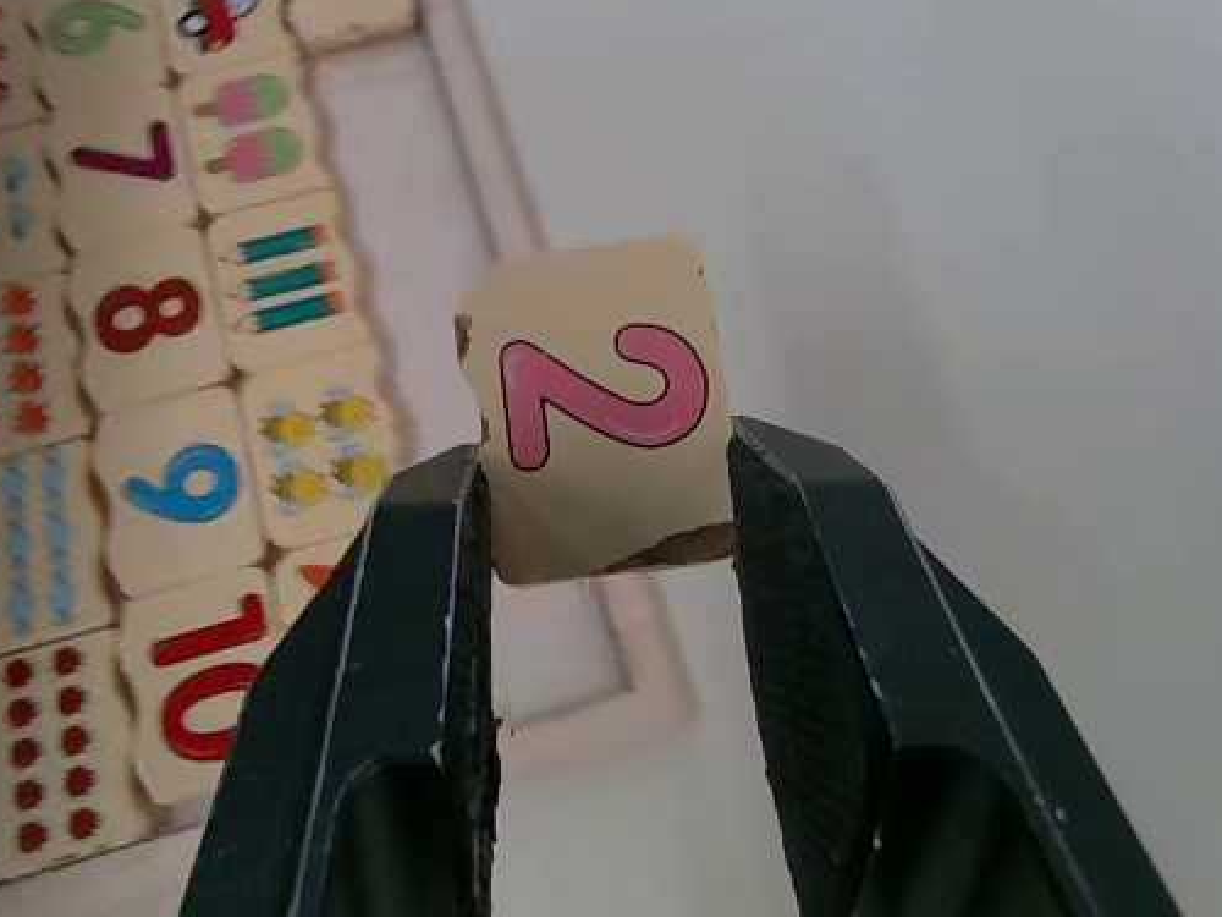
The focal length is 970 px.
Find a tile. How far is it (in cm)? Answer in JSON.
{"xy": [47, 725], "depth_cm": 16.5}
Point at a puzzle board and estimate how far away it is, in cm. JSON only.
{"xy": [199, 177], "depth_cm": 20.1}
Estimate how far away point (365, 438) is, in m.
0.183
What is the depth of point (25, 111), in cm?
20.6
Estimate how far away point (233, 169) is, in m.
0.201
